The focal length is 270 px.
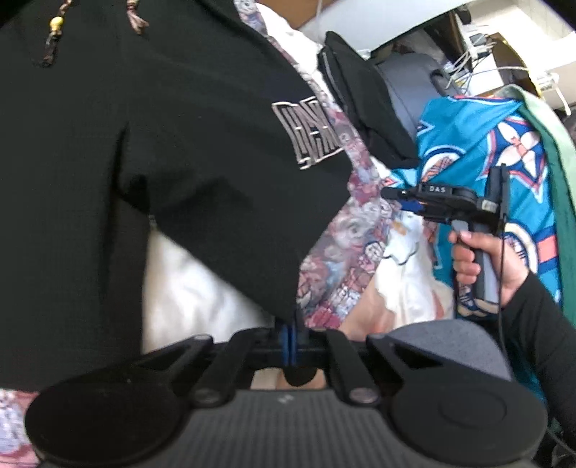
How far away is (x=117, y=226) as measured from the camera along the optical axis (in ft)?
0.376

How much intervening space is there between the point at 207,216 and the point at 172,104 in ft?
0.295

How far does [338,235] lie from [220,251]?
0.137 meters

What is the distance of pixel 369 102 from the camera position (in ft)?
1.288

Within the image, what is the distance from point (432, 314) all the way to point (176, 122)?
0.450 m

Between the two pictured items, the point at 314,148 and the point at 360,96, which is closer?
the point at 314,148

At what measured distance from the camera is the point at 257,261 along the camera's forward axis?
0.175 metres

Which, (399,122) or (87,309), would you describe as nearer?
(87,309)

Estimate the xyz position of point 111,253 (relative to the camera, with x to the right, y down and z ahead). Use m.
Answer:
(-0.085, -0.001, 0.110)

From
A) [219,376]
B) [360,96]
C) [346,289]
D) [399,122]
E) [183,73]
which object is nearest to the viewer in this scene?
[219,376]

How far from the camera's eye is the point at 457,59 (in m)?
0.609

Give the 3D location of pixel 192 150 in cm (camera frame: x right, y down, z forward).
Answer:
(-6.3, -7.0, 16.2)

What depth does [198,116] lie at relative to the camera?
17.4cm

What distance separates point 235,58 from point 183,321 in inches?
10.03

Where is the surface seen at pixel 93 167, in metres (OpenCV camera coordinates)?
(-0.100, -0.045, 0.106)

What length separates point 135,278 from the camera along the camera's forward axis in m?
0.121

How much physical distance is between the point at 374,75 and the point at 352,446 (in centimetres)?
65.1

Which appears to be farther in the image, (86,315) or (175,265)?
(175,265)

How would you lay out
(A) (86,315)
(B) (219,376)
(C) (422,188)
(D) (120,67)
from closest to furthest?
(B) (219,376), (A) (86,315), (D) (120,67), (C) (422,188)

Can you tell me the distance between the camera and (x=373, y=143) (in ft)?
1.325

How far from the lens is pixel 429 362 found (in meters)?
0.073

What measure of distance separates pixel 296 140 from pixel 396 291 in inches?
9.46

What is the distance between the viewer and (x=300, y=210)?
0.761ft
